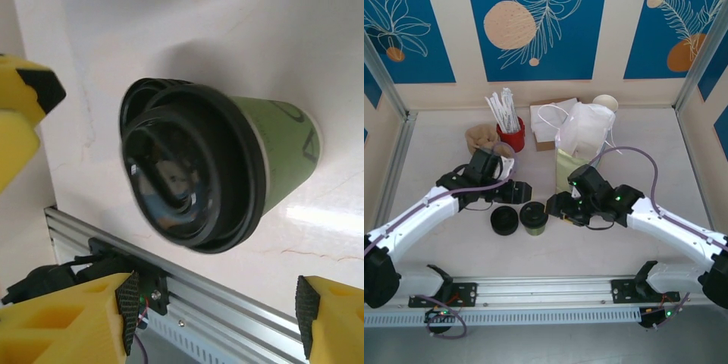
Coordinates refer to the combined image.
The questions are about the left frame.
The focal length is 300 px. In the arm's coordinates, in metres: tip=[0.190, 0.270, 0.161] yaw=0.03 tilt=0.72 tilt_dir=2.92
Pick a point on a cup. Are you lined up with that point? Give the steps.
Cup: at (201, 170)
Where the gripper would land if it went straight down: (360, 181)
Offset right in the picture ≈ -0.037 m
Offset up in the picture ≈ 0.025 m
Picture right, in the arm's axes = (cos(yaw), sin(yaw)) = (cos(0.03), sin(0.03)) = (1.000, 0.030)
Picture up, in the arm's axes = (-sin(yaw), cos(yaw)) = (-0.030, 1.000)
Move = offset right * picture right + offset up * picture up = -0.037 * (1.000, 0.030) + 0.025 * (-0.030, 1.000) = (-0.038, 0.024) m
Goal = tip + move = (0.190, 0.270) + (-0.038, 0.024) = (0.152, 0.294) m
Distance to move = sqrt((-0.038)^2 + 0.024^2) = 0.045 m
Lined up (within 0.02 m)? 0.045 >= 0.02, so no
